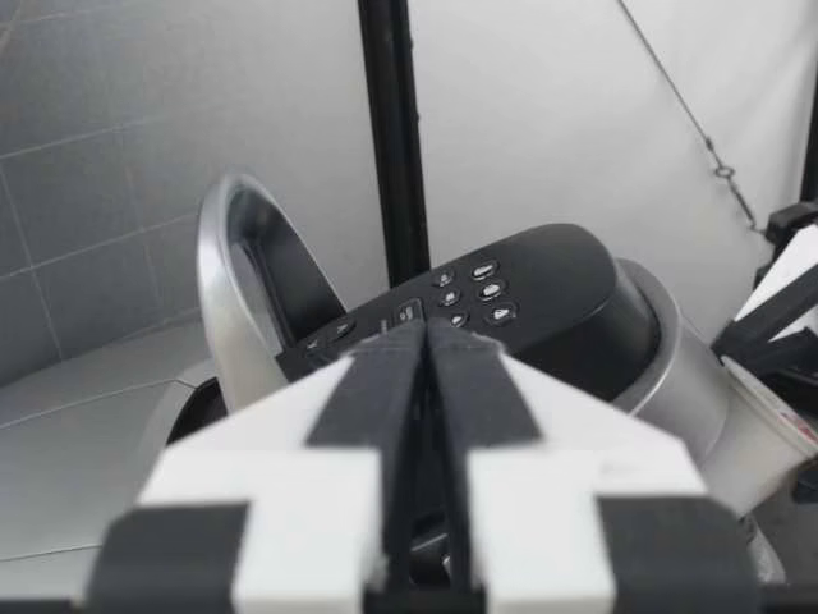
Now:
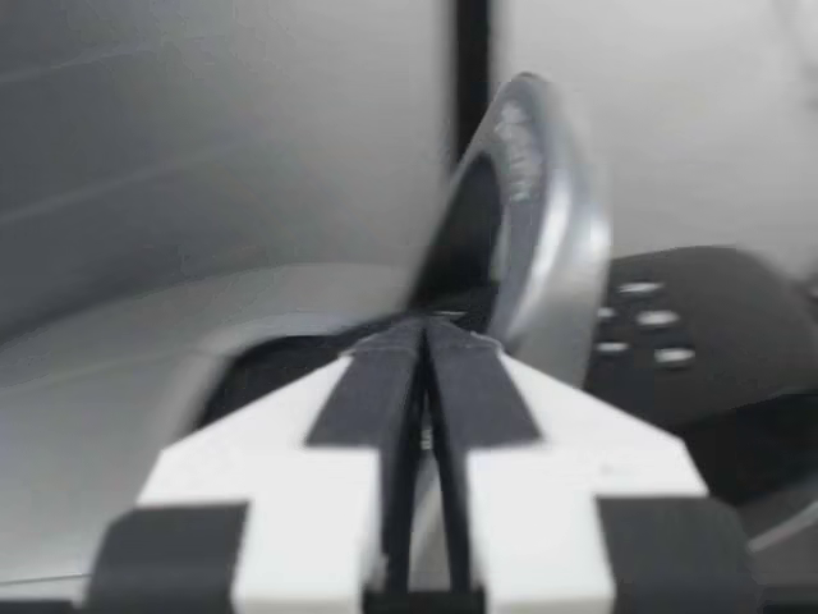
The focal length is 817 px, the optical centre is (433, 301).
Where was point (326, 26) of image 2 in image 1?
[273, 111]
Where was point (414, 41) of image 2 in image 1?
[350, 122]
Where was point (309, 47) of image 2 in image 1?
[259, 129]
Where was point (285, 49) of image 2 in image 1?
[238, 130]
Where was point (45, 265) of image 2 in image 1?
[28, 320]
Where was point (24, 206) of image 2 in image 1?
[12, 268]
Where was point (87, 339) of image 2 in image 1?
[68, 381]
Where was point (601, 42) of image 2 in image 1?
[515, 121]
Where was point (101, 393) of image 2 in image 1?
[83, 421]
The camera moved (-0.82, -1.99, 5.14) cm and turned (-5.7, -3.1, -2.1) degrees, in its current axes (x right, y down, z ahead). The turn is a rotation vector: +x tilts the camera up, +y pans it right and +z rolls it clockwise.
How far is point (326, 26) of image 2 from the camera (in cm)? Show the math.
In image 1: (273, 111)
Lens distortion: small
With the camera's turn undone = (273, 111) rotated by (5.7, 3.1, 2.1) degrees = (323, 20)
Parallax in y = 20 - 26 = -6 px, too small to triangulate
Depth by eye ~ 34.3 cm
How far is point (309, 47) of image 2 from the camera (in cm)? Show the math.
In image 1: (259, 129)
Lens distortion: small
With the camera's turn undone = (259, 129) rotated by (5.7, 3.1, 2.1) degrees = (309, 39)
Parallax in y = 39 - 47 = -8 px, too small to triangulate
Depth by eye ~ 34.3 cm
